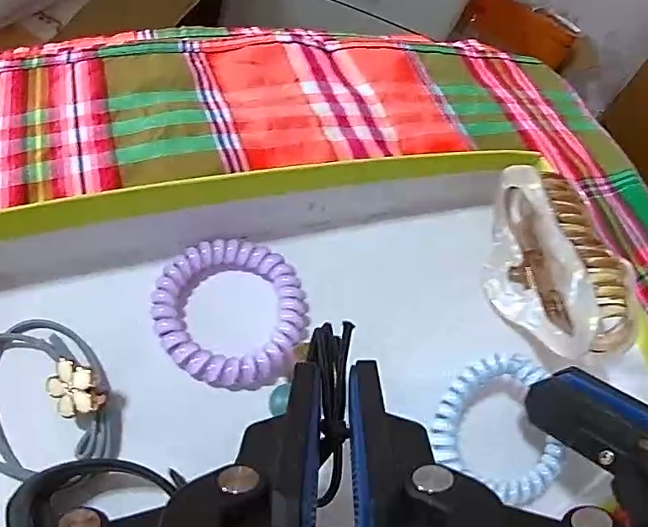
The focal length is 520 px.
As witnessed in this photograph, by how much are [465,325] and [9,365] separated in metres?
0.17

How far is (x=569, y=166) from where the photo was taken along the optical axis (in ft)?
0.96

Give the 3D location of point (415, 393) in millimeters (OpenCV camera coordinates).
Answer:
(32, 46, 177)

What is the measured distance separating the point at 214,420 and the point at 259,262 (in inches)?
2.24

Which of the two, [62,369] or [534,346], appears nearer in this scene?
[62,369]

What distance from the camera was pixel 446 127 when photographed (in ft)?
0.88

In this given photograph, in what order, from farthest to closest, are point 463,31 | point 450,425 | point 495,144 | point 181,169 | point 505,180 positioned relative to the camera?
1. point 463,31
2. point 495,144
3. point 505,180
4. point 181,169
5. point 450,425

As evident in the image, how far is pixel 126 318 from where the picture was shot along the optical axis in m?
0.16

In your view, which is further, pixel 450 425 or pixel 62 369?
pixel 450 425

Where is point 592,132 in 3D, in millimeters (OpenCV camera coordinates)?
(199, -96, 336)

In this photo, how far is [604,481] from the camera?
0.18m

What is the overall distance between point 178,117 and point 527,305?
166 millimetres

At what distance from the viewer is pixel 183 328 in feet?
0.53

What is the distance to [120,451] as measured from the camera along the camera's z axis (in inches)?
5.29

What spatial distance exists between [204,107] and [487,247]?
0.14 m

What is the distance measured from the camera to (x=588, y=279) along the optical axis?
6.66 inches

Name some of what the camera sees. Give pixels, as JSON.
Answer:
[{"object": "purple spiral tie", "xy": [227, 310]}, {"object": "light blue spiral hair tie", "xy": [474, 423]}, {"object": "thin black hair tie", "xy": [332, 364]}, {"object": "grey flower tie", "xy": [38, 389]}]

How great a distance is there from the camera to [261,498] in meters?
0.08
